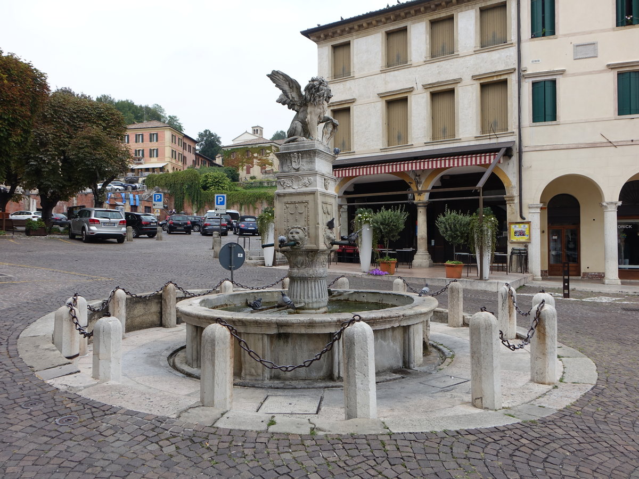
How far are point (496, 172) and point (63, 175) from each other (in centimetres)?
2436

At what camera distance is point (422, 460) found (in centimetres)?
317

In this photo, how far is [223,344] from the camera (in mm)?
3986

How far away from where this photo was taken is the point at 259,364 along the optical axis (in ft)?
16.9

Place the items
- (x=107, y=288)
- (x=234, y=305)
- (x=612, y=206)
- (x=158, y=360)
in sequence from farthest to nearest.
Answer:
(x=612, y=206) > (x=107, y=288) > (x=234, y=305) > (x=158, y=360)

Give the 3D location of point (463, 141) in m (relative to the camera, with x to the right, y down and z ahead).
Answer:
(5.82, -3.96, 18.58)

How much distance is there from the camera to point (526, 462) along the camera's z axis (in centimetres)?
319

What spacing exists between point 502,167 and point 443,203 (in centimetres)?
360

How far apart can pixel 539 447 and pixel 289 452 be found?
1846 millimetres

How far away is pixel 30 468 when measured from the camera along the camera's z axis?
10.1 ft

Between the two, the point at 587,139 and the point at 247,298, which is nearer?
the point at 247,298

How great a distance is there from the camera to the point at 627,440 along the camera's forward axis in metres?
3.60

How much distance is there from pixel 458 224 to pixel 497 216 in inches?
213

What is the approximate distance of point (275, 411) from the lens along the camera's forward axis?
4191 millimetres

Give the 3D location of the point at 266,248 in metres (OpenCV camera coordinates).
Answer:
(-2.13, 0.38, 18.45)

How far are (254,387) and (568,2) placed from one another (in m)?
18.5

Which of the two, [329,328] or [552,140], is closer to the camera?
[329,328]

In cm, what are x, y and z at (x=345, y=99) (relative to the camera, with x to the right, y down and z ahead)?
(122, -646, 2119)

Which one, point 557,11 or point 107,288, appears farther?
point 557,11

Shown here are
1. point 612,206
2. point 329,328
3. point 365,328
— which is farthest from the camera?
point 612,206

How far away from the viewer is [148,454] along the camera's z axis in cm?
327

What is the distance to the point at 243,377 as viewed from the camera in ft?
16.9

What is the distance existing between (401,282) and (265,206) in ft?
137
